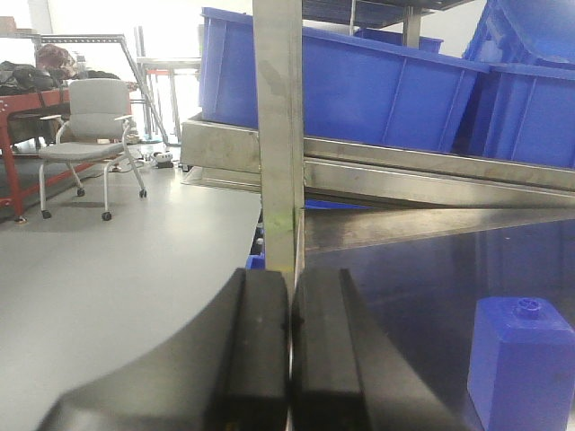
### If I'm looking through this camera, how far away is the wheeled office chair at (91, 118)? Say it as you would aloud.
two hundred eighty-seven centimetres

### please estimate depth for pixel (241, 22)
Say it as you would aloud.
sixty-seven centimetres

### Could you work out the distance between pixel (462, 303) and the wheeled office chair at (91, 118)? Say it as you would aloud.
two hundred eighty-eight centimetres

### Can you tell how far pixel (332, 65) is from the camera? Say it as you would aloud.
seventy centimetres

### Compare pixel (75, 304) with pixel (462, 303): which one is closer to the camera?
pixel (462, 303)

